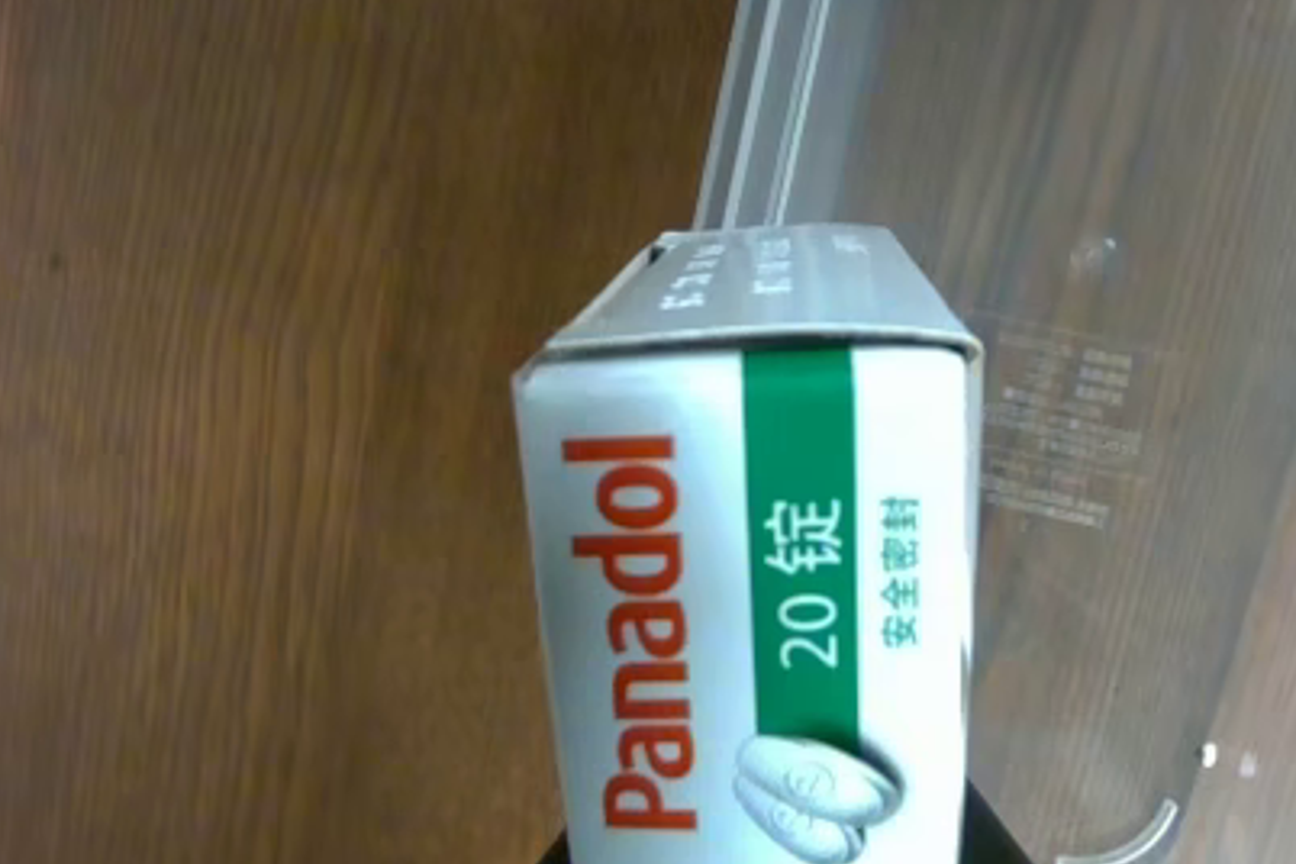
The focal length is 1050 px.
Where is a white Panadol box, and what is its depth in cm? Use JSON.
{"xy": [746, 404], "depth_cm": 5.5}
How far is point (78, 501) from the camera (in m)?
0.270
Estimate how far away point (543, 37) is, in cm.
24.3
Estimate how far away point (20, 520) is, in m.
0.272
